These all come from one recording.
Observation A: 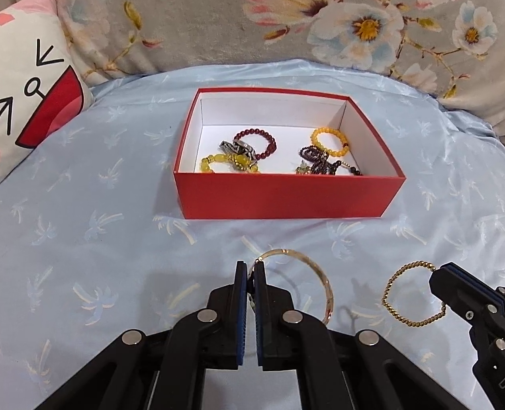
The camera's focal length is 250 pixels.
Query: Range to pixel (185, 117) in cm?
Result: 37.1
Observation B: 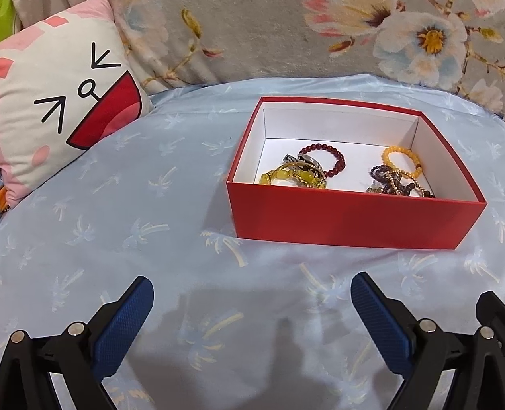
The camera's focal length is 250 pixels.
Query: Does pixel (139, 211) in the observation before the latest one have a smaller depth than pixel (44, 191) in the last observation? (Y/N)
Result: Y
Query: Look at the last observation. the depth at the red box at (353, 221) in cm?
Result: 17.9
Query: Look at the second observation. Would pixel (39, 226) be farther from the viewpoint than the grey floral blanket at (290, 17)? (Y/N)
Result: N
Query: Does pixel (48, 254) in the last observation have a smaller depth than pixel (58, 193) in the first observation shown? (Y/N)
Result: Y
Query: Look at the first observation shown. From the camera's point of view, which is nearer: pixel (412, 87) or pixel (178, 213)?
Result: pixel (178, 213)
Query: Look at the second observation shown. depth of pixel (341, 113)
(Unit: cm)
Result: 29.5
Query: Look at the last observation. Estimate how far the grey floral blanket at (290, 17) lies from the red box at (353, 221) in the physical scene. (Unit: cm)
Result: 39.5
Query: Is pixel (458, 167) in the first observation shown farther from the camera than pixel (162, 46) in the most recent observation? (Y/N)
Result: N
